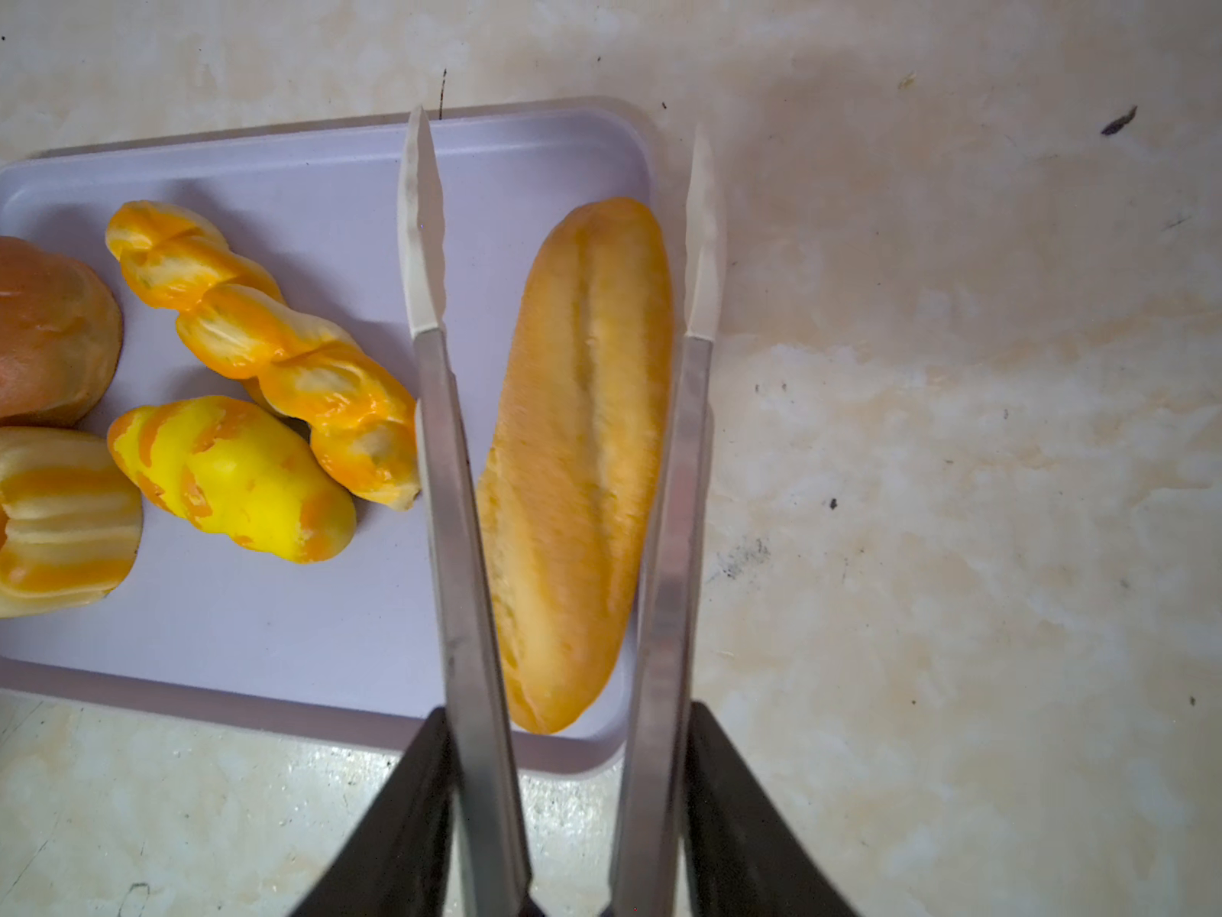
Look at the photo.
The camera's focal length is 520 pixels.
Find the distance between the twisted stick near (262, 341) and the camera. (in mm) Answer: ~227 millimeters
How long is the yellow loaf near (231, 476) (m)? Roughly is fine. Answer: ~0.12 meters
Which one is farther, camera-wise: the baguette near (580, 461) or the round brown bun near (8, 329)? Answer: The round brown bun
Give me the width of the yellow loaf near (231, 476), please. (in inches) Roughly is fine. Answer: ~2 inches
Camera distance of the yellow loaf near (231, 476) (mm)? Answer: ~218 millimeters
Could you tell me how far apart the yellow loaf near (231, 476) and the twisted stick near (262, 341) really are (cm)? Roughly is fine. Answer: ~6 centimeters
